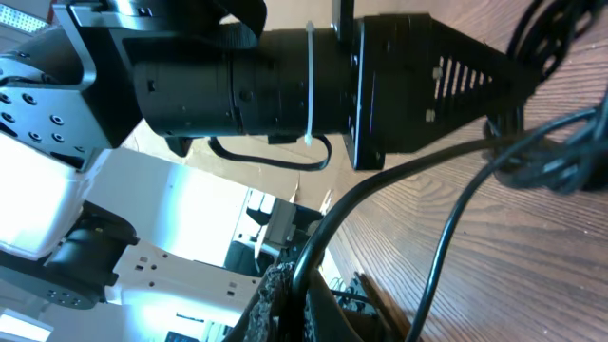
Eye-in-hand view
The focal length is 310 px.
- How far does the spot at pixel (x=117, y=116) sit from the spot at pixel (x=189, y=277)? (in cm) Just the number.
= 25.6
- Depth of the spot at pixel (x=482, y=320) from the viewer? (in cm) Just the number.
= 29.6
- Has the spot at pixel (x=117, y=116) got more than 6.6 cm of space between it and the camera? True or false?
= True.
